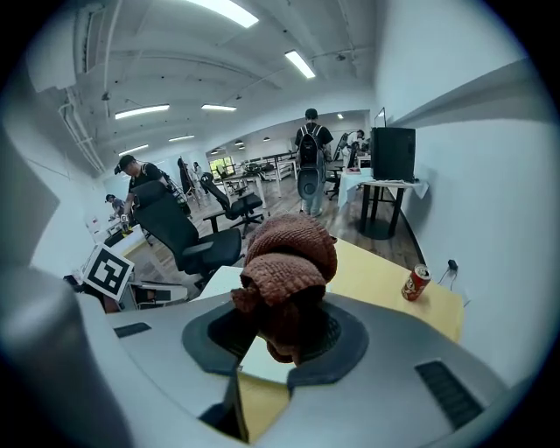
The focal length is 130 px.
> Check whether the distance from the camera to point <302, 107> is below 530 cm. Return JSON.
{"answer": true}
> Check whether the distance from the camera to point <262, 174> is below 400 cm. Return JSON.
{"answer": true}
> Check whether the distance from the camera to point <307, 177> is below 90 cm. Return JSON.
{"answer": false}
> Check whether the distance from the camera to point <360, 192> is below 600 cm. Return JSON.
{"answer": true}
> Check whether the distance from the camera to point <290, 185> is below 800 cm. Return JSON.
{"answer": true}
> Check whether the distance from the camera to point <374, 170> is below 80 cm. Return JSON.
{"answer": false}
